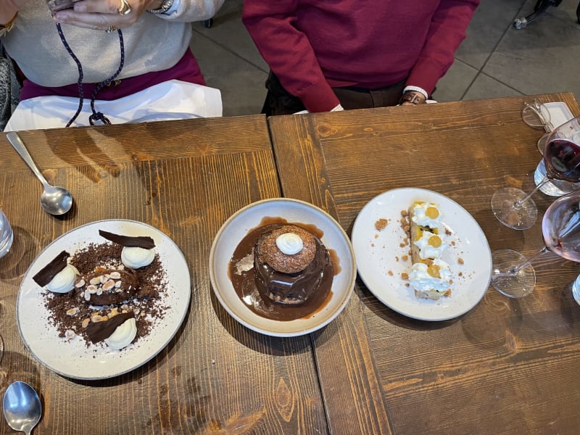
**dist the white napkin at pixel (122, 108) to the layered cream slice dessert at pixel (428, 252) in centimeters?**
around 64.2 centimeters

**If I'm looking through this camera, how far away is the white napkin in centimeters?**
around 104.7 centimeters

**How far are the beige ceramic bowl at pixel (291, 215) and the chocolate cake dessert at pixel (102, 295) from each other in centimeters?**
around 30.0 centimeters

**the depth at the beige ceramic bowl at pixel (291, 215) in centimeters?**
around 83.9 centimeters

**For this image, determine the depth of the oval white plate at pixel (98, 354). Report lengths in centimeters.**
around 72.8 centimeters

**Distance of the layered cream slice dessert at pixel (428, 252) from the lens in centimeters?**
around 83.6 centimeters

